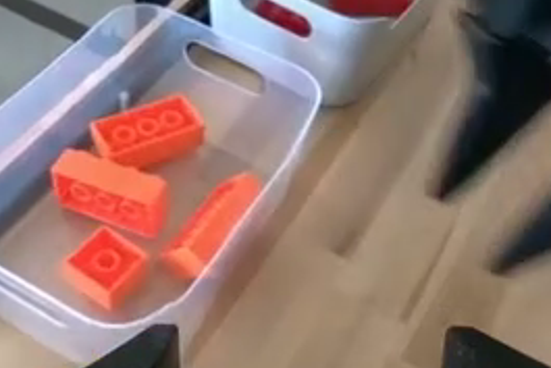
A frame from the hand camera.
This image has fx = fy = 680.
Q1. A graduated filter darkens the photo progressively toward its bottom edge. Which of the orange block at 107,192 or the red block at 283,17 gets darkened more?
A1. the orange block

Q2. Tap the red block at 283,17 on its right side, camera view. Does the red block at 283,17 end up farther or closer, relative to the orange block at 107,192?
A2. closer

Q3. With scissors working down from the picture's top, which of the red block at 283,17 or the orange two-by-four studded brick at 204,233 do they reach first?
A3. the red block

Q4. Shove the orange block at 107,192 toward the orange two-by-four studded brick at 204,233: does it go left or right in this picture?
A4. right

